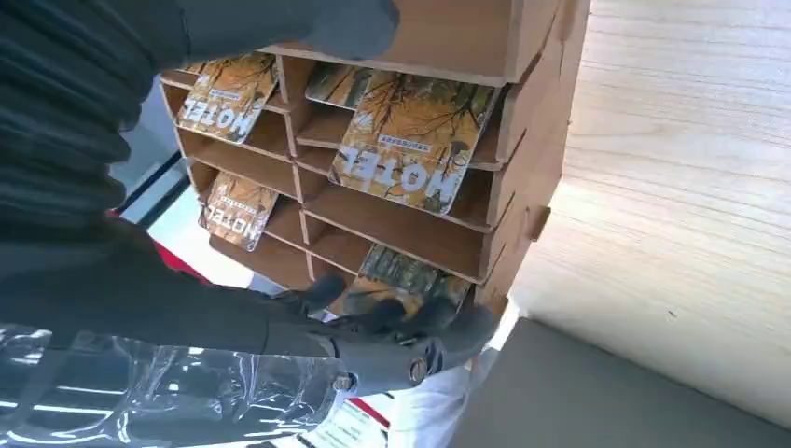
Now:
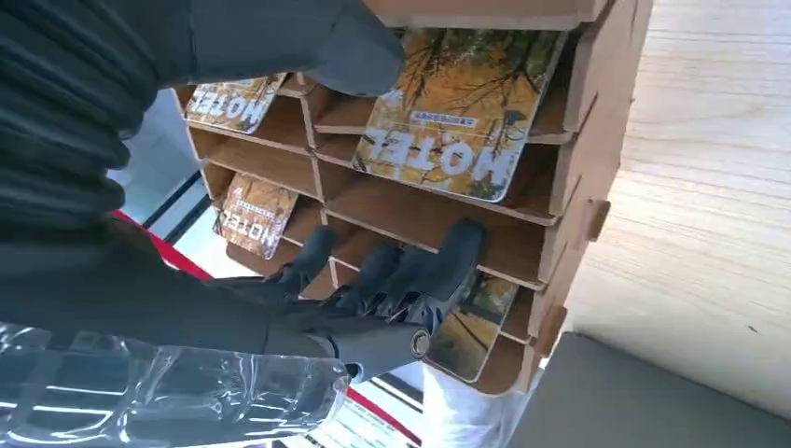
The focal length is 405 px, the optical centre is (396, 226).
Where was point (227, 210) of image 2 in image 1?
[211, 205]
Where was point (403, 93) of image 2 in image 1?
[373, 118]
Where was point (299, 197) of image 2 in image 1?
[280, 196]
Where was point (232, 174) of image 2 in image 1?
[217, 172]
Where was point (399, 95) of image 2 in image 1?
[369, 120]
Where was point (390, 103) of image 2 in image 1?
[361, 126]
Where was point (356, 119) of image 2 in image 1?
[333, 135]
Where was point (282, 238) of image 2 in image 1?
[263, 233]
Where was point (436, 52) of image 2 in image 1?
[401, 85]
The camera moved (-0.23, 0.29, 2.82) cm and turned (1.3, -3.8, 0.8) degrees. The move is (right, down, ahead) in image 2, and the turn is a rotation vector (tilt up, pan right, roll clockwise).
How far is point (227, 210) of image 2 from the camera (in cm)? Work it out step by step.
Same point in image 1: (211, 205)
Lens distortion: small
Without the rotation = (211, 205) rotated by (-1.3, 3.8, -0.8) degrees = (242, 217)
Shift in x = 242 − 227 = 15 px
Pixels from centre = 242 − 396 = -154 px
Depth = (focal length × move right − pixels from centre × move ahead) / shift = (405 × (-0.23) − (-154) × 2.82) / 15 = (-93.15 − (-434.28)) / 15 = 341.13 / 15 = 22.7 cm
